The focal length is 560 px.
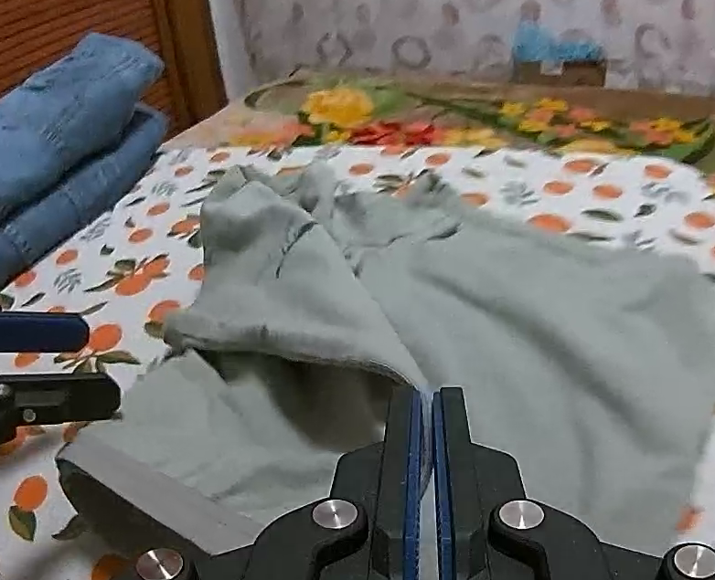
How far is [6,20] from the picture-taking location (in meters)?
0.840

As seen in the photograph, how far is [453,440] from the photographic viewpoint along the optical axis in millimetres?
105

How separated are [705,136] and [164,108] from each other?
1.301 meters

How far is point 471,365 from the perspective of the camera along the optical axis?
26.9cm

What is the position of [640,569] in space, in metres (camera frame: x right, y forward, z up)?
(0.039, 0.068, -0.041)

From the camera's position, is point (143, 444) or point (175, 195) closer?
point (143, 444)

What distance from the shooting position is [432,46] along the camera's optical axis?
1975mm

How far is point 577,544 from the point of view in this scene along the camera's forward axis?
0.071 metres

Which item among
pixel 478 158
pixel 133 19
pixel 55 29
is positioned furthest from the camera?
pixel 133 19

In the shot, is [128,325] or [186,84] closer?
[128,325]

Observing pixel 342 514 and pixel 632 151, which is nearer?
pixel 342 514

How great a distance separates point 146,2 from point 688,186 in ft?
4.215

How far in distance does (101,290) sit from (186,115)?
1.159m

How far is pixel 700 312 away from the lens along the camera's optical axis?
26.8 centimetres

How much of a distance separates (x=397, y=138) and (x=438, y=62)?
3.139ft

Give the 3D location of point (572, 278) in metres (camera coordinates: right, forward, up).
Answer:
(0.126, 0.318, 0.006)

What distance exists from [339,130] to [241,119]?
0.884 feet

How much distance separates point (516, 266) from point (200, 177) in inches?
12.11

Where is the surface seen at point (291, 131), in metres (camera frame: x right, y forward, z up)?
(-0.161, 1.305, 0.371)

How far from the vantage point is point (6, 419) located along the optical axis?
0.571ft

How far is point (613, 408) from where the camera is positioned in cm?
23.4

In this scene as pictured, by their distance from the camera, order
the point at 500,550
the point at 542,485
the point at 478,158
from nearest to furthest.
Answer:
1. the point at 500,550
2. the point at 542,485
3. the point at 478,158

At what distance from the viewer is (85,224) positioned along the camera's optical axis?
17.54 inches
